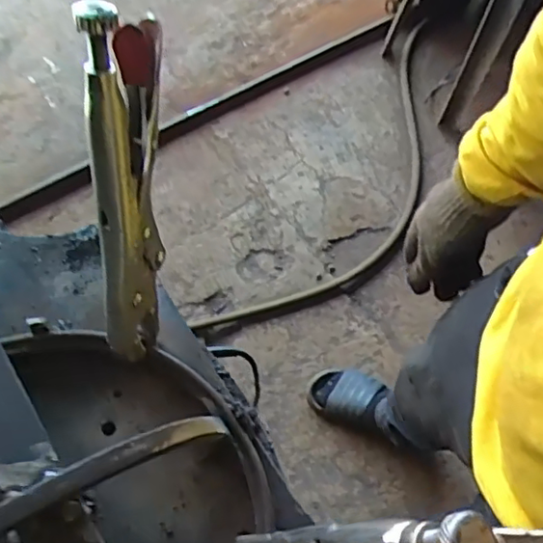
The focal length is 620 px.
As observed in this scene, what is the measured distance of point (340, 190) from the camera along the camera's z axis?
55.63 inches

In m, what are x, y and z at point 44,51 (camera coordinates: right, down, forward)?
(-0.545, -0.527, 1.514)

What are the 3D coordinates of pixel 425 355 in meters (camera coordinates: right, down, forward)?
(0.156, 0.085, 0.623)

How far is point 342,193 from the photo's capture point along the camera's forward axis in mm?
1411

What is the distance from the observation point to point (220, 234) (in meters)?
1.331

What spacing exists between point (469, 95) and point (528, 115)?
1.095 metres

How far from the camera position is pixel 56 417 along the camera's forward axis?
341 mm

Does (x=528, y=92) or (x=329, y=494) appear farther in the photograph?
(x=329, y=494)

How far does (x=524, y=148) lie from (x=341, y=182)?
0.958 m

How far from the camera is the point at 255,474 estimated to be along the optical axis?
0.325 meters

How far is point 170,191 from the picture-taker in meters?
1.365

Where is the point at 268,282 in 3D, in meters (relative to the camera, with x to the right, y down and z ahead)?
(-0.006, 0.023, 1.297)

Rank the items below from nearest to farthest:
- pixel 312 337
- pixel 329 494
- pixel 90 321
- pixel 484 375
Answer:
pixel 90 321, pixel 484 375, pixel 329 494, pixel 312 337

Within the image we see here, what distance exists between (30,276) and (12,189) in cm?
103.8

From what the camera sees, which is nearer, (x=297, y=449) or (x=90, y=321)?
(x=90, y=321)

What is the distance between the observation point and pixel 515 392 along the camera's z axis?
12.52 inches

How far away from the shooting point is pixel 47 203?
1321mm

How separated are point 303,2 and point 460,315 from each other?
133.8 cm

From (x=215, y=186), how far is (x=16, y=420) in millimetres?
1053

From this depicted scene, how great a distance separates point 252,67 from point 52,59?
1.568 ft

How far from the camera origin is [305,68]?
1564 millimetres

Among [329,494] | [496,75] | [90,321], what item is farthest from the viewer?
[496,75]

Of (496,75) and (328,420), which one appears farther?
(496,75)
